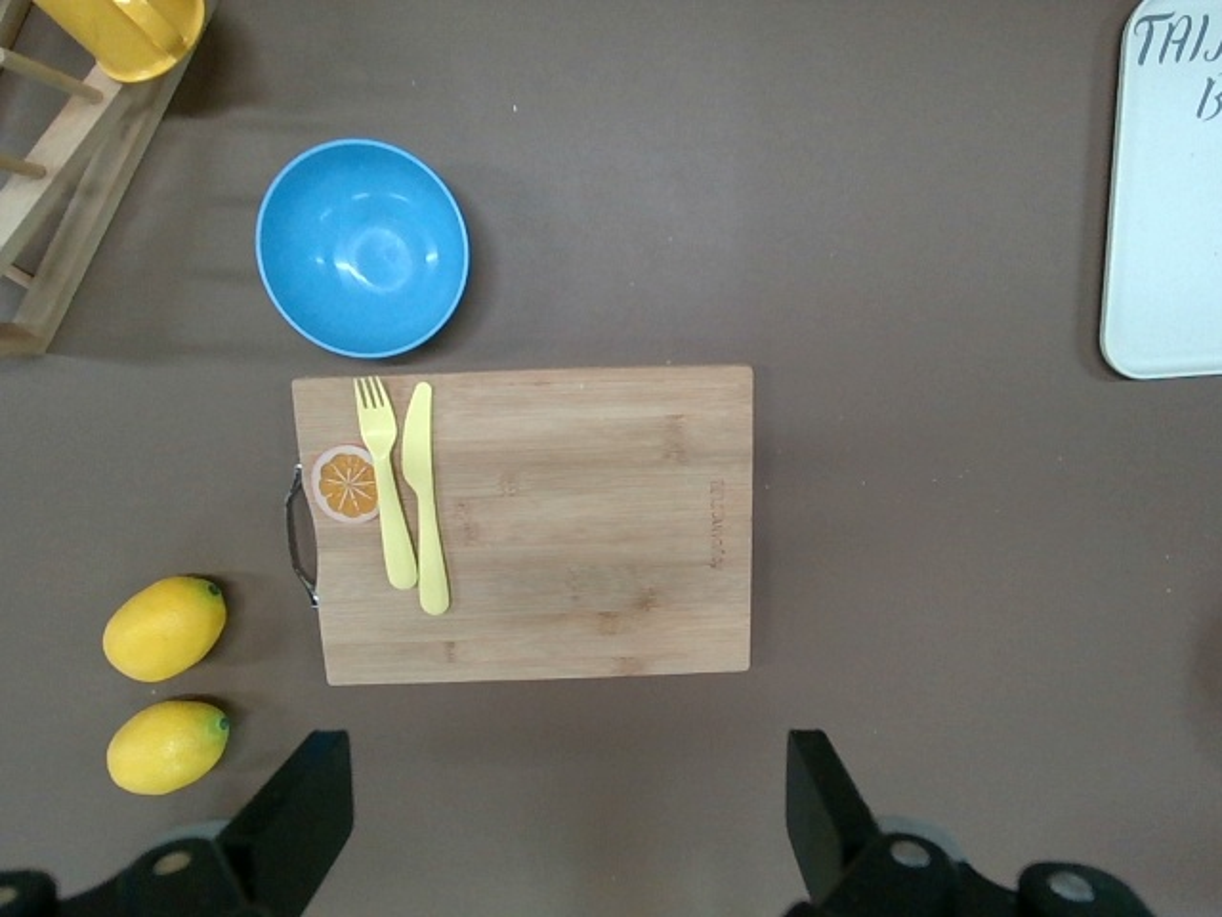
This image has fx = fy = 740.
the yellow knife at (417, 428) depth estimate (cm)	53.4
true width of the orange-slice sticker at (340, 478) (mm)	47
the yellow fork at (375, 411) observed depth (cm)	52.9
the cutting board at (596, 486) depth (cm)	55.0
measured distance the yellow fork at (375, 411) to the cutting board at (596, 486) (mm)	168
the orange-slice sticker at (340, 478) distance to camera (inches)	21.2
